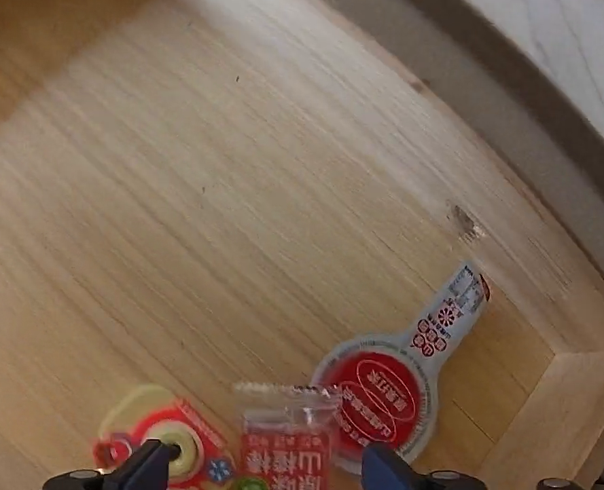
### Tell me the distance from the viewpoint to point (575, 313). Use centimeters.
19.1 cm.

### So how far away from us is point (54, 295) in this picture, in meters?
It's 0.184 m away.

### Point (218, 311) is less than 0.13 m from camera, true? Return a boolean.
False

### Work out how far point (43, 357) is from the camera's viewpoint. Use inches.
Close to 6.9 in.

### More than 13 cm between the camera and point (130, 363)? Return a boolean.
True

